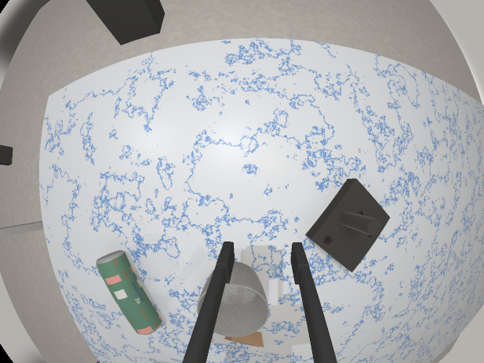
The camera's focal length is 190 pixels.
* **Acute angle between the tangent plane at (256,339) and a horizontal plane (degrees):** 90
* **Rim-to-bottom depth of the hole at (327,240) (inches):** 0.7
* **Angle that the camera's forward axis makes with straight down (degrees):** 1
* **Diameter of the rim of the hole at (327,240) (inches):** 0.5
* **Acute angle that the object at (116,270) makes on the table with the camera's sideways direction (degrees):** 70
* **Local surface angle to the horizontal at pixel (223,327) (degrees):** 89
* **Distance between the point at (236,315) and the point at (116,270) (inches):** 7.0
